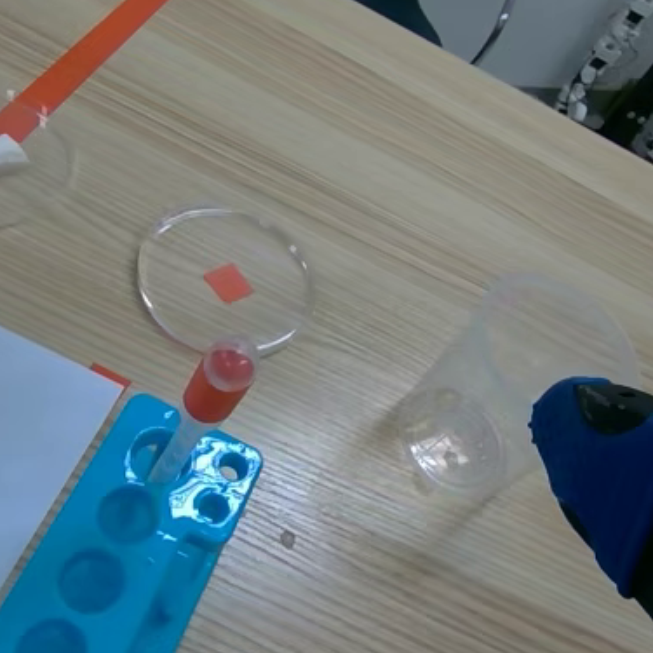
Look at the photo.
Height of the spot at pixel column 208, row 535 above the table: 7.0 centimetres.
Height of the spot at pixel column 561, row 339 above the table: 7.1 centimetres.
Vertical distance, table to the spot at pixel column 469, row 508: 0.0 centimetres.
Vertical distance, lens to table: 27.5 centimetres.
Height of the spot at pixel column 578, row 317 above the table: 8.0 centimetres.
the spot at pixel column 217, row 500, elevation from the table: 6.9 centimetres.
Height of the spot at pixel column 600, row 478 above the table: 19.9 centimetres.
